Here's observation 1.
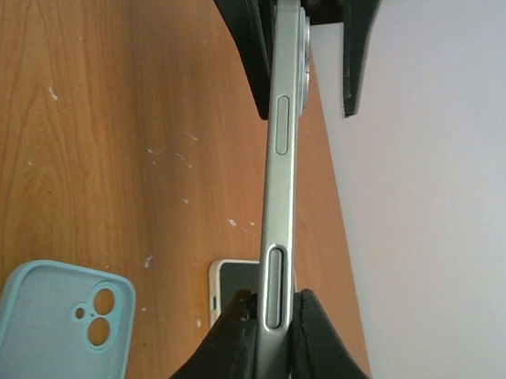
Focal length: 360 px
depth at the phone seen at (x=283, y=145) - 9.0 centimeters
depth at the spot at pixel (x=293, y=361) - 7.2 centimeters
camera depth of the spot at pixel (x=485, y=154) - 58.1 centimeters
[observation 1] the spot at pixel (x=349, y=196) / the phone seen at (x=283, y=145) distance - 64.4 centimeters
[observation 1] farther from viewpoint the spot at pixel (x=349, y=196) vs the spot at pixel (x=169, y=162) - The spot at pixel (x=349, y=196)
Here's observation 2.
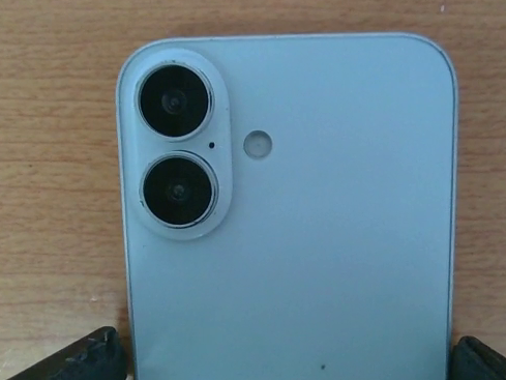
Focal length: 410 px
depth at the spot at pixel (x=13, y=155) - 9.8 centimeters
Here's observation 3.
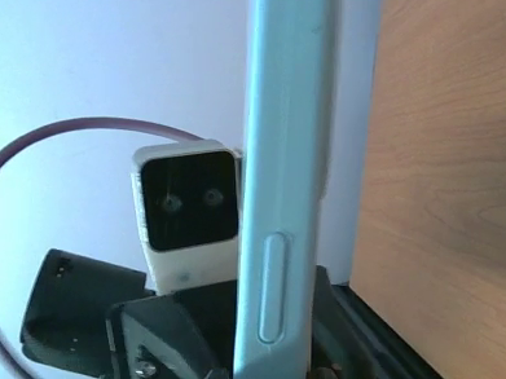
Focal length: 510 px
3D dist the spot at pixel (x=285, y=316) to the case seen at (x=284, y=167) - 2.3 centimeters
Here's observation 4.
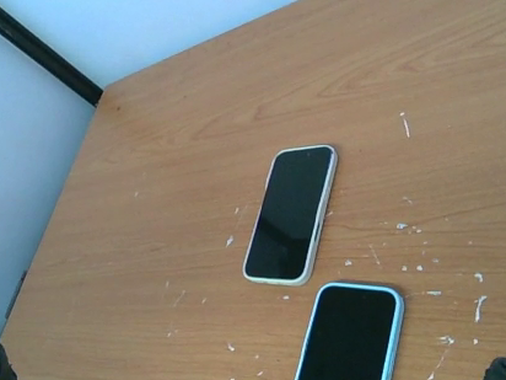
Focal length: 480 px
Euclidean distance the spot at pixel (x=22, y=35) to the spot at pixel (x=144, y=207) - 47.4 centimeters
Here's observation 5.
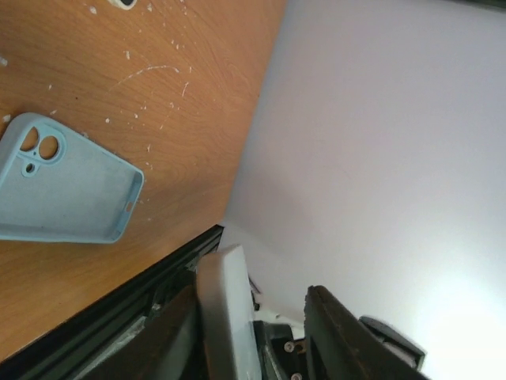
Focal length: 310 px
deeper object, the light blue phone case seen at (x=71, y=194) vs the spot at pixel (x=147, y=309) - The spot at pixel (x=147, y=309)
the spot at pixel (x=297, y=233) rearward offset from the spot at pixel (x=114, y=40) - 59.5 centimeters
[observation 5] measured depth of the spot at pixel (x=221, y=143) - 59.3 centimeters
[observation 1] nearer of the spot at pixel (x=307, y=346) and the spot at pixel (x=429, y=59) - The spot at pixel (x=307, y=346)
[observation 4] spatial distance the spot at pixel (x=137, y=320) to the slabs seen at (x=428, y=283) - 33.2 centimeters
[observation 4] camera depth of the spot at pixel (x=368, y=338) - 37.1 centimeters
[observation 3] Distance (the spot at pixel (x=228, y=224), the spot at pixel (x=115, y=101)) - 49.7 centimeters
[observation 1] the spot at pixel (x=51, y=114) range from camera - 23.0 centimeters
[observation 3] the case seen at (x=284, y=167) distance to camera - 7.6 centimeters
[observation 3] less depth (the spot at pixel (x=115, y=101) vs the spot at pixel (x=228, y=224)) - The spot at pixel (x=228, y=224)
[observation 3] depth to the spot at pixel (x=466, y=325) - 33.0 centimeters
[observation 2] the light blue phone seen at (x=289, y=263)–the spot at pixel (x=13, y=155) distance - 6.9 centimeters
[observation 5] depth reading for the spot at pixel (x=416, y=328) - 79.1 centimeters
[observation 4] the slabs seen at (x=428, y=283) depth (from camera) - 38.0 centimeters
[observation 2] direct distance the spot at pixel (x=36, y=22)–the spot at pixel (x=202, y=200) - 5.6 centimeters
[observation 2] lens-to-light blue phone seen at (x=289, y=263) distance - 8.7 centimeters
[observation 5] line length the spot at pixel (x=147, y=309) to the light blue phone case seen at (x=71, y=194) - 29.0 centimeters
